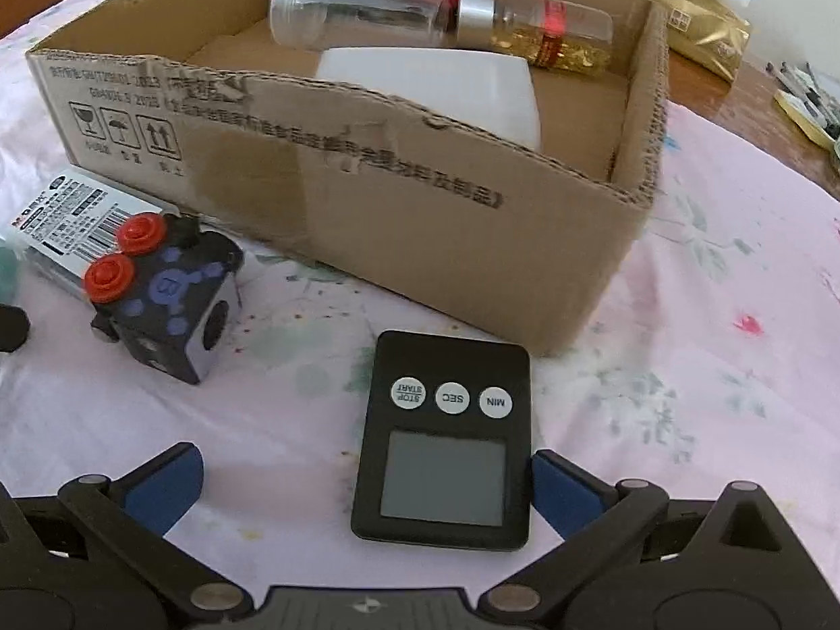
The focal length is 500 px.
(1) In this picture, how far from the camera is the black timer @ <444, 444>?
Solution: It's about 14.5 cm away.
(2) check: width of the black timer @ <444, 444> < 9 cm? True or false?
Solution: True.
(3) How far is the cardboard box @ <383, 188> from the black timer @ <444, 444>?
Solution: My estimate is 7.6 cm.
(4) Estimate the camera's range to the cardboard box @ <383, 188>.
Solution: The depth is 13.6 cm.
